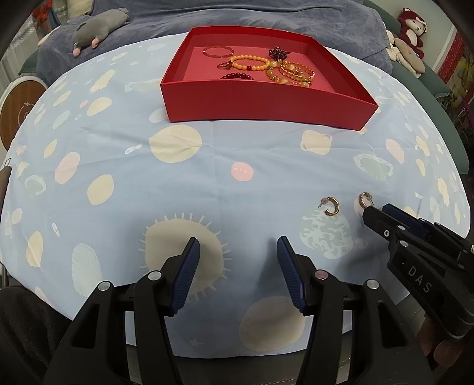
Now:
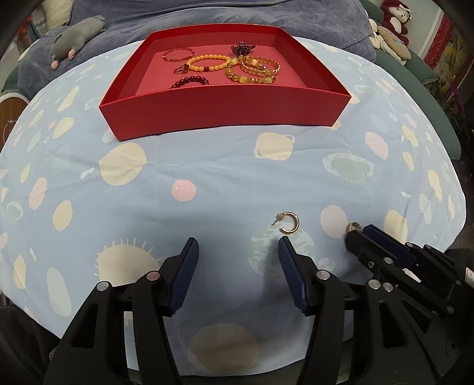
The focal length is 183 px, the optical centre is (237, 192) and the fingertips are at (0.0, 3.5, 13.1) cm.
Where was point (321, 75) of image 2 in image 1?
[350, 84]
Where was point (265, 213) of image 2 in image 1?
[311, 196]
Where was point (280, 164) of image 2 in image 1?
[322, 157]
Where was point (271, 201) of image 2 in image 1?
[316, 187]
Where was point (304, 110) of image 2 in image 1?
[340, 113]
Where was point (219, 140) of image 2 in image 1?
[270, 132]
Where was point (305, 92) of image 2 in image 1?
[339, 98]
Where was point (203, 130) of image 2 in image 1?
[250, 121]
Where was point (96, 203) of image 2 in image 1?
[145, 178]
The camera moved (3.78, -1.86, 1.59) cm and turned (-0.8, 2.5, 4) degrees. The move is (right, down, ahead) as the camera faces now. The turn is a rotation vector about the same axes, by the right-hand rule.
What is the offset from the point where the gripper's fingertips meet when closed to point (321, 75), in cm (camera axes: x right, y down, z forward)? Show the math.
Match in image 1: (350, 84)
Lens distortion: too large to triangulate
Depth by eye ≈ 17.8 cm
Right of the camera ≈ 10.6 cm
Down from the camera ≈ -14.8 cm
Offset = (right, down, depth) − fingertips = (10.6, -14.8, 17.8) − (0.0, 3.5, 13.1) = (10.6, -18.3, 4.7) cm
Between the fingers? no
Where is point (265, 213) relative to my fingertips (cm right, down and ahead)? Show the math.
Match in image 1: (311, 196)
Lens distortion: too large to triangulate
Depth by eye ≈ 13.8 cm
Right of the camera = (x − centre x) × depth ÷ focal length = (265 − 237) × 13.8 ÷ 183 = 2.1 cm
Down from the camera = (y − centre y) × depth ÷ focal length = (213 − 192) × 13.8 ÷ 183 = 1.6 cm
Offset = (right, down, depth) − fingertips = (2.1, 1.6, 13.8) − (0.0, 3.5, 13.1) = (2.1, -1.9, 0.7) cm
Between the fingers? maybe
